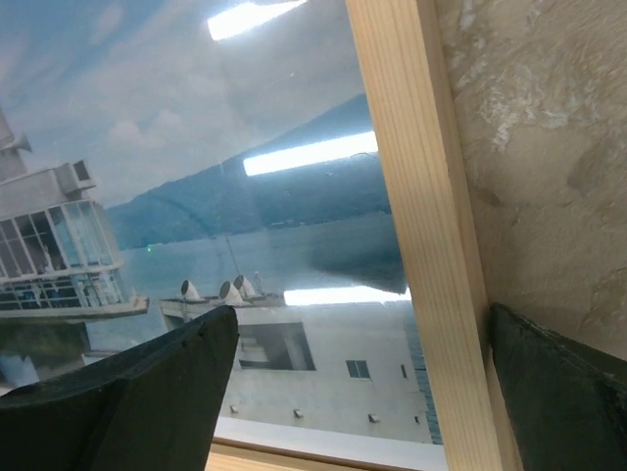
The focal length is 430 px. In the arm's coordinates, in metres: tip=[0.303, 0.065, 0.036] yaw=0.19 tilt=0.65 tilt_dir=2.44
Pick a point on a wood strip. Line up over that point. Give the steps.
Wood strip: at (394, 25)
Where the gripper would land: (387, 290)
Offset right in the image ≈ 0.008 m
Offset up in the image ≈ 0.091 m
Image right, in the arm's axes = (cos(yaw), sin(yaw)) = (cos(0.19), sin(0.19)) = (0.982, 0.189)
Image up, in the arm's axes = (-sin(yaw), cos(yaw)) = (-0.189, 0.982)
Move = offset right × image right + offset up × image up = 0.008 × (0.982, 0.189) + 0.091 × (-0.189, 0.982) = (-0.009, 0.091) m
Target = tip + move = (0.303, 0.065) + (-0.009, 0.091) = (0.294, 0.156) m
Length of the move = √((-0.009)² + 0.091²) = 0.091 m
Lined up already (within 0.02 m)? 0.091 ≥ 0.02, so no
